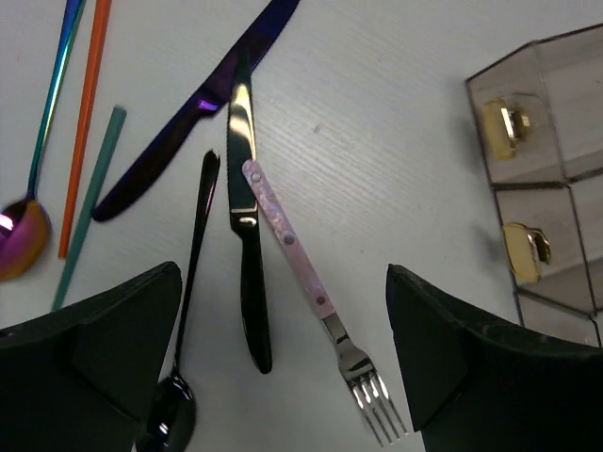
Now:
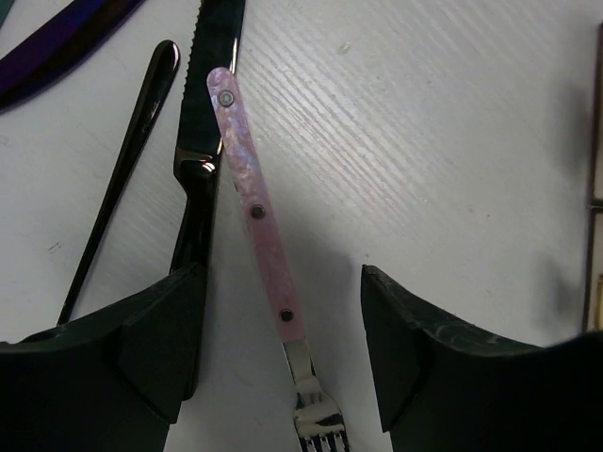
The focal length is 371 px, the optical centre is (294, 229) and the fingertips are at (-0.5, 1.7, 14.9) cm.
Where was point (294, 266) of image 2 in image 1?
[317, 268]
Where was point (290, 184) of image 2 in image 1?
[303, 218]
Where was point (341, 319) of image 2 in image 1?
[355, 295]
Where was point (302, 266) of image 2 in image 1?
[323, 267]
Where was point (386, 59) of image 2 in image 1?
[344, 129]
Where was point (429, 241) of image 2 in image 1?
[398, 233]
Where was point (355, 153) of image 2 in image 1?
[339, 189]
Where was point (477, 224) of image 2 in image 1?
[426, 216]
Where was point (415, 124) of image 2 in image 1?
[371, 164]
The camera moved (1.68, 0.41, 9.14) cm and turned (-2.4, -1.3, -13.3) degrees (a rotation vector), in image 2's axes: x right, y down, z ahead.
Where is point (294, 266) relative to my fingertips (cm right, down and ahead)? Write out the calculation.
In image 1: (317, 268)
Lens distortion: small
With the camera's turn undone = (317, 268) rotated by (2.4, 1.3, 13.3) degrees = (318, 258)
Parallax in x = 318 − 294 = 24 px
Pixels from centre = 318 − 294 = 24 px
Depth = (focal length × move right − pixels from centre × move ahead) / parallax = (371 × 1.68 − 24 × 9.14) / 24 = (623.28 − 219.36) / 24 = 403.92 / 24 = 16.8 cm
Right of the camera = (x − centre x) × depth / focal length = (294 − 294) × 16.8 / 371 = 0.0 cm
Down from the camera = (y − centre y) × depth / focal length = (266 − 229) × 16.8 / 371 = 1.7 cm
Offset = (right, down, depth) − fingertips = (0.0, 1.7, 16.8) − (-0.5, 1.7, 14.9) = (0.5, 0.0, 1.9) cm
Between the fingers? maybe
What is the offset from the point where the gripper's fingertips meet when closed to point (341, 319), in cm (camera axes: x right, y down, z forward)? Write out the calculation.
In image 1: (355, 295)
Lens distortion: small
With the camera's turn undone = (355, 295) rotated by (2.4, 1.3, 13.3) degrees = (348, 293)
Parallax in y = 293 − 319 = -26 px
Pixels from centre = 293 − 229 = 64 px
Depth = (focal length × move down − pixels from centre × move ahead) / parallax = (371 × 0.41 − 64 × 9.14) / (-26) = (152.11 − 584.96) / (-26) = -432.85 / (-26) = 16.6 cm
Right of the camera = (x − centre x) × depth / focal length = (341 − 294) × 16.6 / 371 = 2.1 cm
Down from the camera = (y − centre y) × depth / focal length = (319 − 229) × 16.6 / 371 = 4.0 cm
Offset = (right, down, depth) − fingertips = (2.1, 4.0, 16.6) − (-0.5, 1.7, 14.9) = (2.6, 2.3, 1.7) cm
Between the fingers? no
